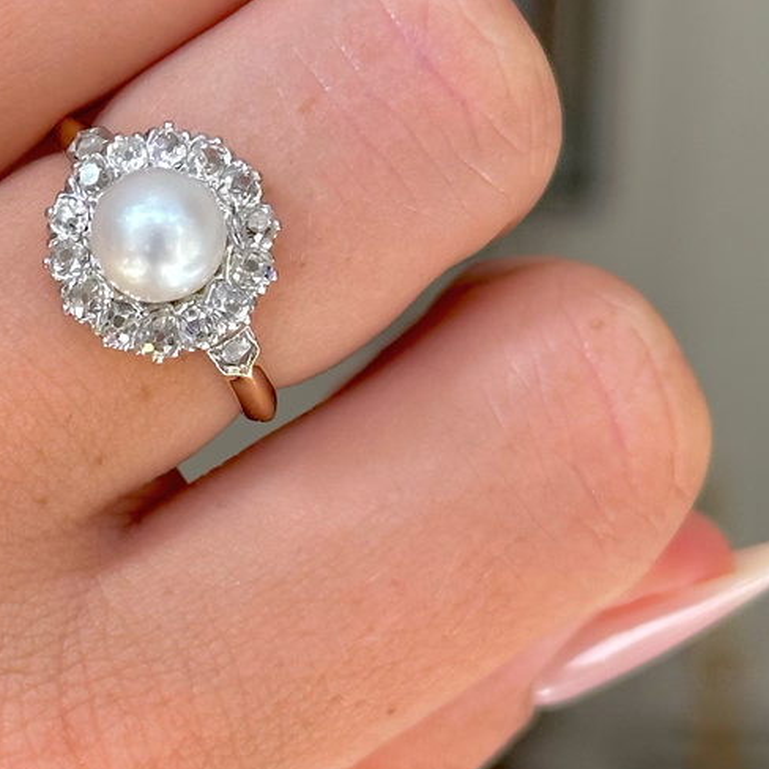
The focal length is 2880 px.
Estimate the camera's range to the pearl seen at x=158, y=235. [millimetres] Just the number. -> 154
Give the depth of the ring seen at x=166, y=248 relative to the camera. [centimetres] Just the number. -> 15.4
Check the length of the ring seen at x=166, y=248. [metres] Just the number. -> 0.020
